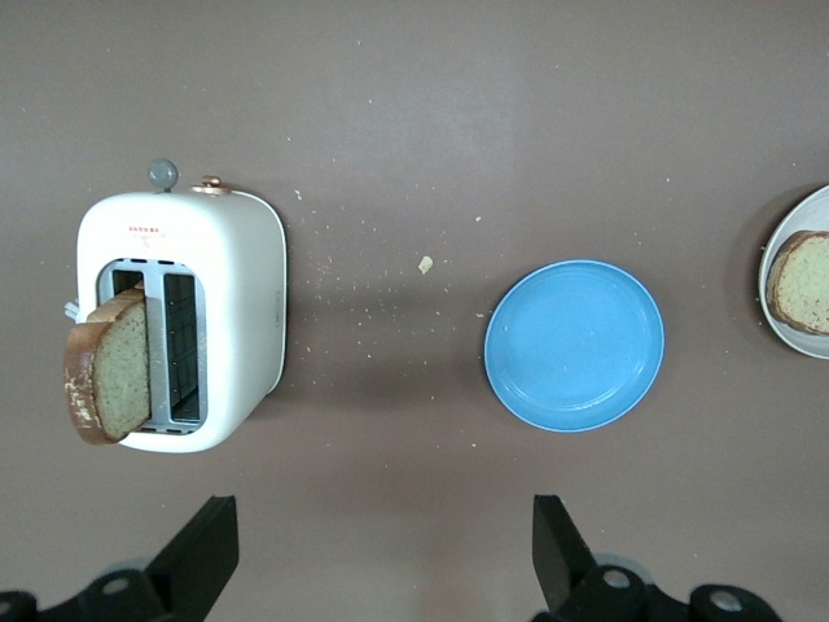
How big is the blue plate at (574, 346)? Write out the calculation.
Actual size ≈ 19.9 cm
Opposite edges: (510, 410), (638, 282)
Apparent size = √((638 - 510)² + (410 - 282)²) = 181 px
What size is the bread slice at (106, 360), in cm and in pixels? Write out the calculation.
Actual size ≈ 10.4 cm
Opposite edges: (104, 303), (109, 442)
Apparent size = √((109 - 104)² + (442 - 303)²) = 139 px
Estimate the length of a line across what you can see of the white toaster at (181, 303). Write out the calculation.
Actual size ≈ 21.8 cm
Opposite edges: (181, 193), (181, 451)
Apparent size = 451 - 193 = 258 px
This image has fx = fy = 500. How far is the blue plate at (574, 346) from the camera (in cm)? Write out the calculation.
Distance from the camera = focal length × actual size / apparent size = 500 × 19.9 / 181 = 55.0 cm
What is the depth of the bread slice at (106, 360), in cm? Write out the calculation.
Distance from the camera = focal length × actual size / apparent size = 500 × 10.4 / 139 = 37.4 cm
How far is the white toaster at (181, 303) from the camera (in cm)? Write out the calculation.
Distance from the camera = focal length × actual size / apparent size = 500 × 21.8 / 258 = 42.2 cm
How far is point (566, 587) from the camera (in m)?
0.115
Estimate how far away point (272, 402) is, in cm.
59.4
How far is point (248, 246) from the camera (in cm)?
43.7
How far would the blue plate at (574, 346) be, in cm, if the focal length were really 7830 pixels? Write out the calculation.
Distance from the camera = focal length × actual size / apparent size = 7830 × 19.9 / 181 = 860.9 cm
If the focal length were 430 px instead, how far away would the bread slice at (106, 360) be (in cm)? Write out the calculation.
Distance from the camera = focal length × actual size / apparent size = 430 × 10.4 / 139 = 32.2 cm
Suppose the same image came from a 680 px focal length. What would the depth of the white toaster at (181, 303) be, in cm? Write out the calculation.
Distance from the camera = focal length × actual size / apparent size = 680 × 21.8 / 258 = 57.5 cm
